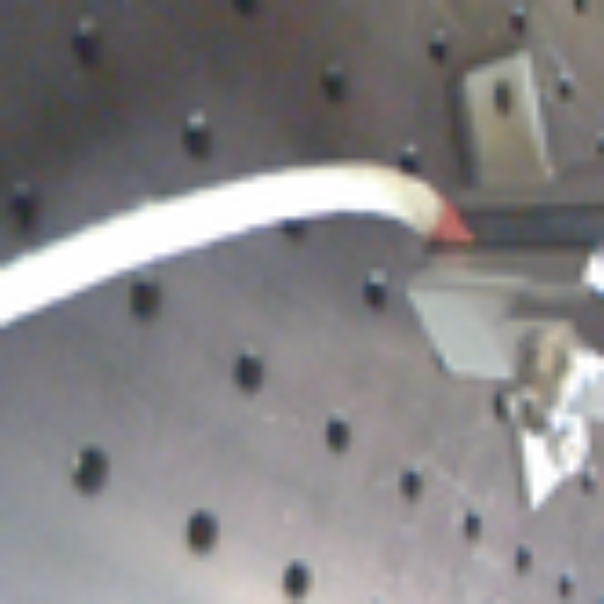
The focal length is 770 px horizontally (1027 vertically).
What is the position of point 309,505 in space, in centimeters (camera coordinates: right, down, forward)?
(0.2, 3.2, 15.8)

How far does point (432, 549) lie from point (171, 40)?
0.11 metres

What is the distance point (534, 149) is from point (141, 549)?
131 mm

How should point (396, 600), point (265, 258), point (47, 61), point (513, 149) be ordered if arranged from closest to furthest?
point (47, 61)
point (265, 258)
point (396, 600)
point (513, 149)

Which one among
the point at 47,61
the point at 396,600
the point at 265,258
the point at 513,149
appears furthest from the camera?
the point at 513,149

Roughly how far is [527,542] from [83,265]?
0.14 m

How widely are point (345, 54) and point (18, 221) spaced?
0.08 m

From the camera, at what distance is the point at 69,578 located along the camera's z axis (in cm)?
12.6

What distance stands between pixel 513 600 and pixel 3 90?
0.16m

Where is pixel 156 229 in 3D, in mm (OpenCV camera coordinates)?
(-23, -9, 121)

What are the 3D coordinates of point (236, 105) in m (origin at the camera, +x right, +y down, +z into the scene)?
(-0.013, -0.029, 0.148)

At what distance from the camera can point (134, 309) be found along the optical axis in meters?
0.14

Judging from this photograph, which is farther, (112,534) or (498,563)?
(498,563)

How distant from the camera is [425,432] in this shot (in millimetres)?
180

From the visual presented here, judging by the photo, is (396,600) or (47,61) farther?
(396,600)

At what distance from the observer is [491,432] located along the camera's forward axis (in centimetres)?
19.5

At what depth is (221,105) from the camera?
0.15m

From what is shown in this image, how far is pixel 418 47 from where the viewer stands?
0.18 meters

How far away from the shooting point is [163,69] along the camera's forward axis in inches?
5.43

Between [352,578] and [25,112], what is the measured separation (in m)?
0.10

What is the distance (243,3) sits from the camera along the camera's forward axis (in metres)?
0.15

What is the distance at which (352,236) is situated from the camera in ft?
0.54
